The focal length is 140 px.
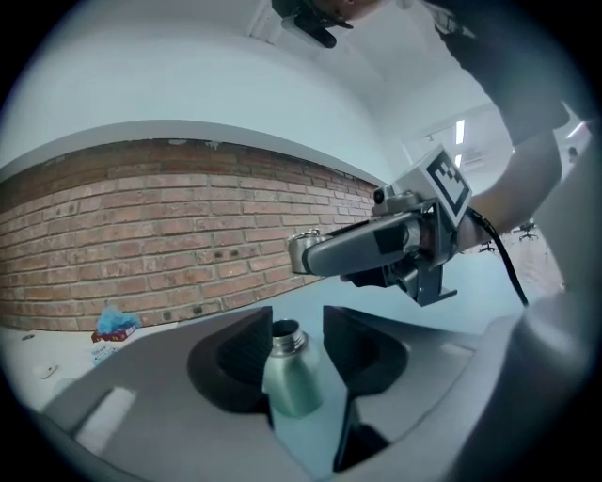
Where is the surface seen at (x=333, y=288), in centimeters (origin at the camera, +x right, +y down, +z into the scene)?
(14.0, 19.7, 56.3)

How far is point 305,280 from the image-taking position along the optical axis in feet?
2.18

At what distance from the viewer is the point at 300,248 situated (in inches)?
4.67

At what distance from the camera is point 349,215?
0.94 m

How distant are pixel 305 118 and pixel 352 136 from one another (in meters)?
0.50

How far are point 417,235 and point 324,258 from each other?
87 millimetres

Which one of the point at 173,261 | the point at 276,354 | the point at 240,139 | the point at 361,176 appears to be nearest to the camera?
the point at 276,354

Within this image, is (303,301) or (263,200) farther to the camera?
(263,200)

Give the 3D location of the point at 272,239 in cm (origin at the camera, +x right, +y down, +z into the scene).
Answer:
(-11.6, -0.7, 59.1)

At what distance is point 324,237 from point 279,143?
2.023 feet

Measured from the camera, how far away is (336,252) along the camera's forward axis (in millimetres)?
97

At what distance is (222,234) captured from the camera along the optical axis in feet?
1.56

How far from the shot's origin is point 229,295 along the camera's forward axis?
0.46m

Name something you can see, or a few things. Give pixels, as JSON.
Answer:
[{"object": "brick wall", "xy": [142, 227]}, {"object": "steel bottle", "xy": [293, 381]}]

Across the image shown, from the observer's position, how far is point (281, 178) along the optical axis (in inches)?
25.88

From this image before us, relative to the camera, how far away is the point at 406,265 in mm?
126

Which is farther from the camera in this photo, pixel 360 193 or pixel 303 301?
pixel 360 193

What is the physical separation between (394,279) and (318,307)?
0.32 m
